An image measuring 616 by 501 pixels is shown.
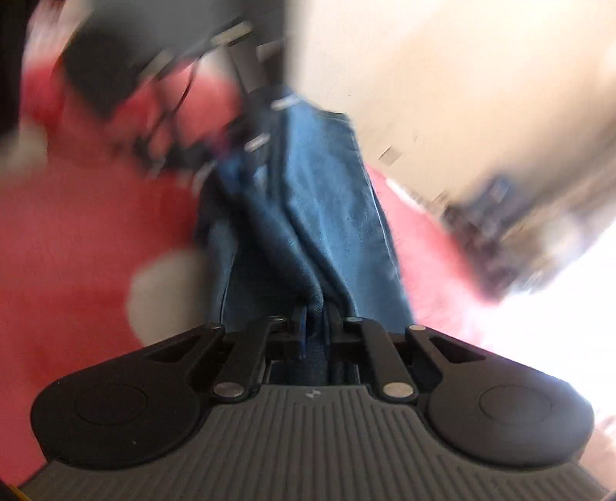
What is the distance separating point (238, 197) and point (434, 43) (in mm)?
1216

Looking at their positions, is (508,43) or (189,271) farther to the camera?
(508,43)

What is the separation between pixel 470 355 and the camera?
7.0 centimetres

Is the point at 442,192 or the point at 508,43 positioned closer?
the point at 508,43

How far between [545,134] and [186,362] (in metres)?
2.057

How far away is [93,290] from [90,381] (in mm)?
99

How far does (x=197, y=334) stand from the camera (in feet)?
0.263

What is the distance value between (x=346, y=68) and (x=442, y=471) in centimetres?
120.1

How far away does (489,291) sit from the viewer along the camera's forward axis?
521 millimetres

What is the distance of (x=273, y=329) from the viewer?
9.3 cm

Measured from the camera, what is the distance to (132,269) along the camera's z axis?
146 millimetres

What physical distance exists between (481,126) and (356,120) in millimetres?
703

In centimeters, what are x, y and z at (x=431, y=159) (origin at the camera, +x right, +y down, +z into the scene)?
(62.7, -43.1, 139.9)

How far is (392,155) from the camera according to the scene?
135.5cm

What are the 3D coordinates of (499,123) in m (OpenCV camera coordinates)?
(1.013, -0.636, 1.234)

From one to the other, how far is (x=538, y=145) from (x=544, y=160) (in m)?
0.185

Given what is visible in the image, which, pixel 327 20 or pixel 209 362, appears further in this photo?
pixel 327 20

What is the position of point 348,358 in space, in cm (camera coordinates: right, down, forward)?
(1.2, 4.0, 9.2)

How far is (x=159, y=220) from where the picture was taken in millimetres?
177

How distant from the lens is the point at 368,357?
7.2 cm

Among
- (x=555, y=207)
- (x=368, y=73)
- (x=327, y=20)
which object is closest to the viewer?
(x=327, y=20)

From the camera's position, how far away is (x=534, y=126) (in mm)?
1243

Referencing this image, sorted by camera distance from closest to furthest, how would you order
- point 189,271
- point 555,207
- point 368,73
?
point 189,271 → point 368,73 → point 555,207
